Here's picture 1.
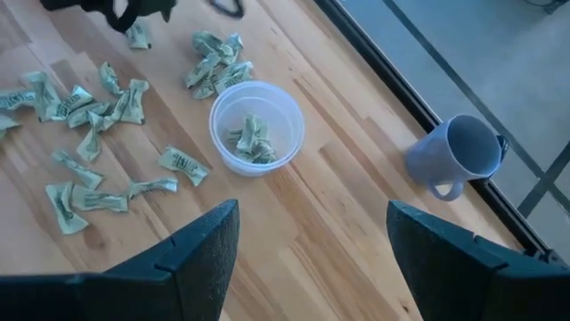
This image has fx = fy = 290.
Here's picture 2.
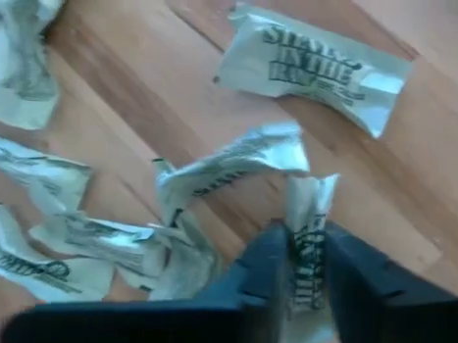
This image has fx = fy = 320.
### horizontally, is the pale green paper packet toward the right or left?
right

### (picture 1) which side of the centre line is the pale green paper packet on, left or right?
left

